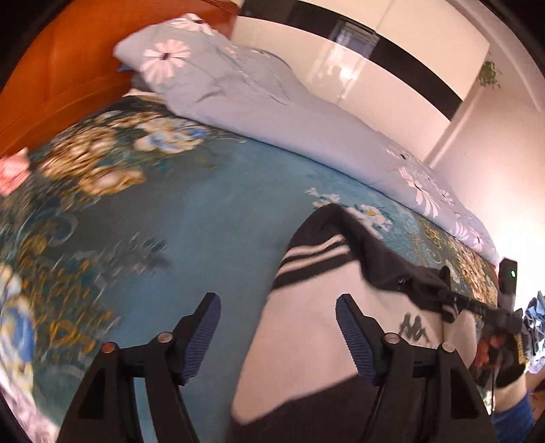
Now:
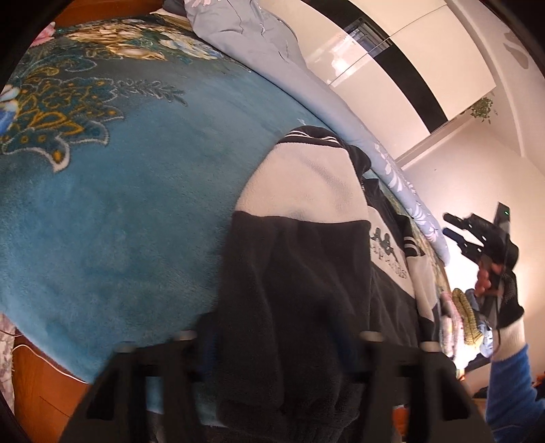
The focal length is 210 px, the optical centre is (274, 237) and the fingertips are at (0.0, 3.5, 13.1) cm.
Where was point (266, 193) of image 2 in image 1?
[258, 385]
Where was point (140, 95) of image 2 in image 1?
[125, 272]
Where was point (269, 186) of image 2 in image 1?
[261, 373]
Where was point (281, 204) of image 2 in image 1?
[274, 398]
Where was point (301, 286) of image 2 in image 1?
out of view
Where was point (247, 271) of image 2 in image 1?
out of view
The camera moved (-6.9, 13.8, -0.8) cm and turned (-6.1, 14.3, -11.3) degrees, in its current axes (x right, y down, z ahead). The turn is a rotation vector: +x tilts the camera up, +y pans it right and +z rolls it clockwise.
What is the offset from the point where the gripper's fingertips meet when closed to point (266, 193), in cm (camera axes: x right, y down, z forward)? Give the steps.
Match in image 1: (258, 385)
Lens distortion: too large to triangulate
Depth by eye ≈ 16.6 cm
Right of the camera = (x - centre x) · depth / focal length = (266 - 274) · 16.6 / 210 = -0.6 cm
Down from the camera = (y - centre y) · depth / focal length = (193 - 237) · 16.6 / 210 = -3.5 cm
From the fingertips = (right, down, depth) - fingertips = (-0.6, -3.5, 16.6) - (0.0, 3.5, 13.1) = (-0.6, -7.0, 3.5) cm
Would the fingertips close on that exact spot? no
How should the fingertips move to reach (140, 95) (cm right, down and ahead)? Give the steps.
Match in image 1: (125, 272)
Lens distortion: too large to triangulate
Depth by eye ≈ 15.1 cm
Right of the camera ≈ -14.4 cm
Down from the camera ≈ -15.4 cm
From the fingertips = (right, down, depth) - fingertips = (-14.4, -15.4, 15.1) - (0.0, 3.5, 13.1) = (-14.4, -18.9, 2.0) cm
Would the fingertips close on that exact spot? no
